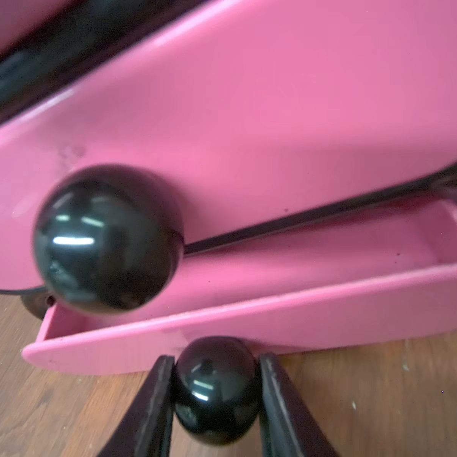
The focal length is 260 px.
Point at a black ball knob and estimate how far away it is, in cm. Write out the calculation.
Position in the image: (216, 397)
Endpoints: (174, 390), (261, 390)
Apparent span = 261 - 174 = 87 px
Real span ~ 2.7 cm
Distance from the camera = focal length * real span / apparent span = 260 * 2.7 / 87 = 8.1 cm
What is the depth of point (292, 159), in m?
0.061
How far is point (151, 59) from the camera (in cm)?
4.8
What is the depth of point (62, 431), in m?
0.135
